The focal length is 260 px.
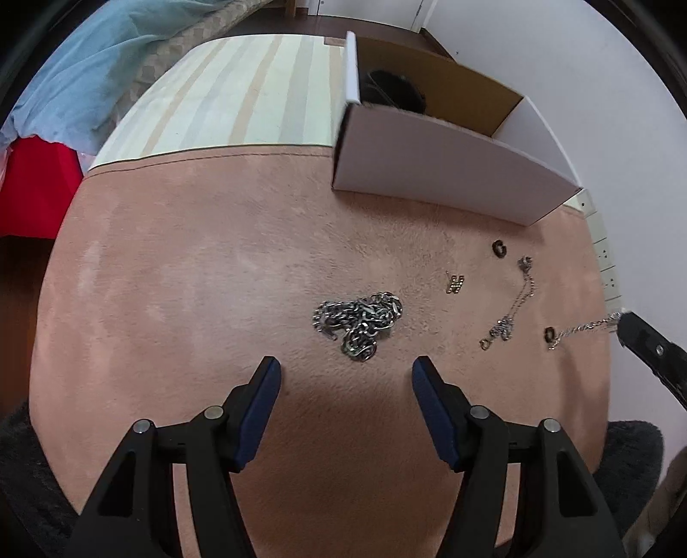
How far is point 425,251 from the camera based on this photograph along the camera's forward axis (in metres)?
0.162

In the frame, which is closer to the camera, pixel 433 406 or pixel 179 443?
pixel 179 443

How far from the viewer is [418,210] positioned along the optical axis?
0.558ft

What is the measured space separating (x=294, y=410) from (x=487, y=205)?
7.38 inches

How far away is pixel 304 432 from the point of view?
0.395ft

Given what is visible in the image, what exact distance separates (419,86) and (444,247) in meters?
0.151

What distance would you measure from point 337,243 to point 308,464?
0.125 m

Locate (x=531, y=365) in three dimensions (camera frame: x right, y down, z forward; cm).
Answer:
(13.9, 5.5, 15.5)

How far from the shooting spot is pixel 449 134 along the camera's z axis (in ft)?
0.355

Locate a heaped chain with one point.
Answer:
(358,320)

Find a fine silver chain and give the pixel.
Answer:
(584, 328)

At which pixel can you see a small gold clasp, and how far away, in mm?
(454, 283), 159 mm

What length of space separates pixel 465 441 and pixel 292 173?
0.174m

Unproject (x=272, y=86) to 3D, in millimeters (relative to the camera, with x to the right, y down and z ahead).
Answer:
(-69, -196, 189)

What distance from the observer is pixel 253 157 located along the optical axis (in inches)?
6.30

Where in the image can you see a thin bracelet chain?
[513,307]

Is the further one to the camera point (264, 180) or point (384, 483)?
point (264, 180)

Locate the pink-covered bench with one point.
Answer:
[171, 279]

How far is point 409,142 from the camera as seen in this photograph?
4.62 inches

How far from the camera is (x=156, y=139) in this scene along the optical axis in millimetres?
152

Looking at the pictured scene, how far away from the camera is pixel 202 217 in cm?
14.2

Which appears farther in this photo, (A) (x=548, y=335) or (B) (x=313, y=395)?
(A) (x=548, y=335)
